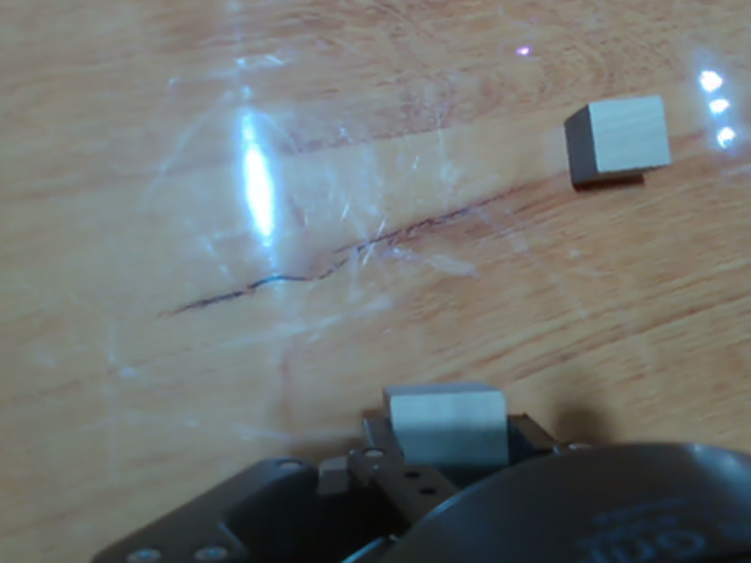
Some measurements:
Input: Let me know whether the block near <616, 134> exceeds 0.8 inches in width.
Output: yep
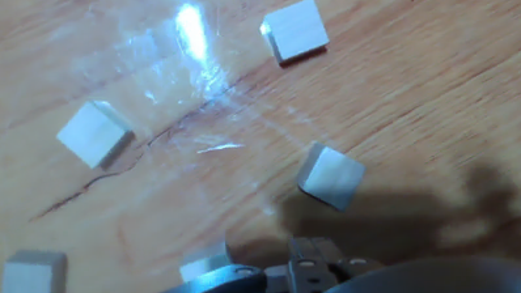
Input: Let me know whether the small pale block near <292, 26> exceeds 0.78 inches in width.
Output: yep
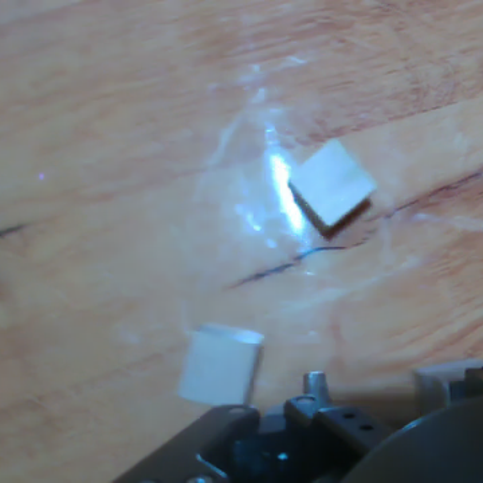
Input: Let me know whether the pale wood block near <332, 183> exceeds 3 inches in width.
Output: nope
